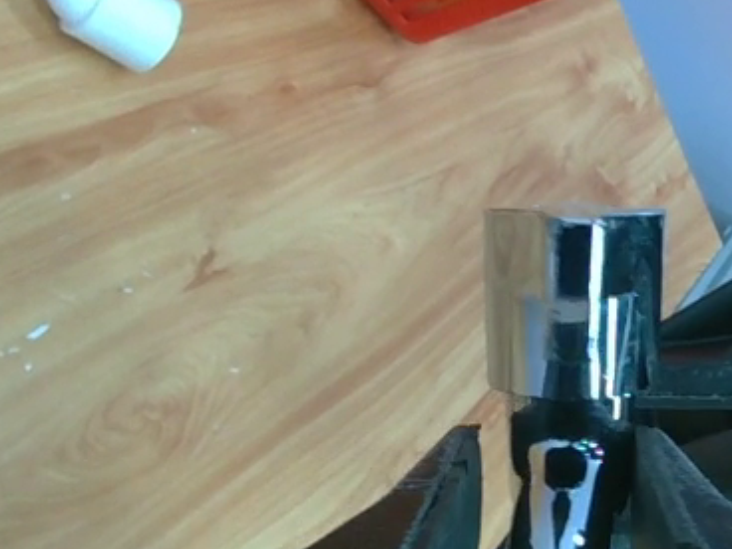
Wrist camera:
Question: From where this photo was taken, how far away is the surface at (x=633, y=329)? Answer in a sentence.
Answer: From where the picture was taken, the surface at (x=633, y=329) is about 13 centimeters away.

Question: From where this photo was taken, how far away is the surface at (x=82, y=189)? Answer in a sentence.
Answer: From where the picture was taken, the surface at (x=82, y=189) is about 36 centimeters away.

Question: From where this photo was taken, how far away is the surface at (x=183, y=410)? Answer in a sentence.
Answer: From where the picture was taken, the surface at (x=183, y=410) is about 36 centimeters away.

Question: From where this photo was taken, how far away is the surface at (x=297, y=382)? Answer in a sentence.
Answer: From where the picture was taken, the surface at (x=297, y=382) is about 40 centimeters away.

